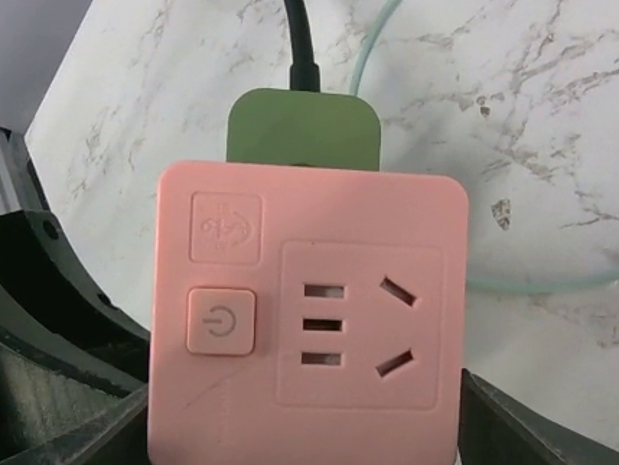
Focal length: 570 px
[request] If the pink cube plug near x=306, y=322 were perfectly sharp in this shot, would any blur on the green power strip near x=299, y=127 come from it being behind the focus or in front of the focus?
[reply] behind the focus
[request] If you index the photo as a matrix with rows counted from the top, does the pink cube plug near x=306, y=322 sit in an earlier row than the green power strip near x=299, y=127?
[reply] no
